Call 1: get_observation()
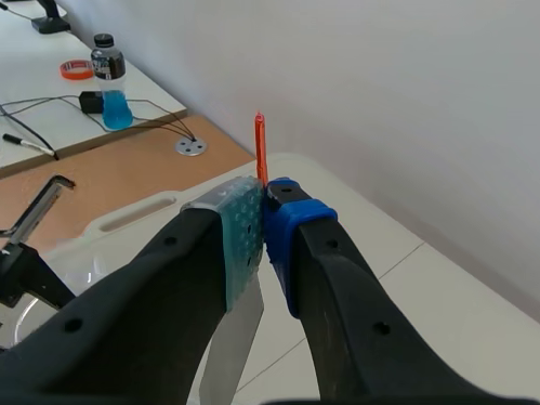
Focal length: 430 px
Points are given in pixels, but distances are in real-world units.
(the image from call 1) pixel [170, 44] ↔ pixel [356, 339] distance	46.9 inches
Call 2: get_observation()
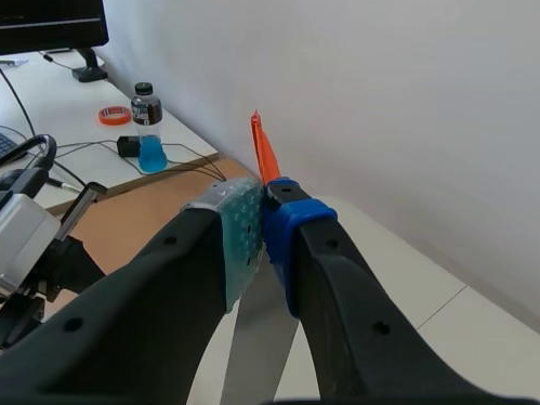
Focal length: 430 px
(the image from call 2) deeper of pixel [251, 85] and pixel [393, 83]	pixel [251, 85]
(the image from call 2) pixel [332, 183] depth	35.8 inches
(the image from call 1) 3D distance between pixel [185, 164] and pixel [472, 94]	25.6 inches
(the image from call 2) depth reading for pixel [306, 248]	3.7 inches
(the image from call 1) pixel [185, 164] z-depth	39.5 inches
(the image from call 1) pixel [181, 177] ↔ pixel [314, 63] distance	15.6 inches
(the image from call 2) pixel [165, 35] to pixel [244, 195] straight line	49.9 inches
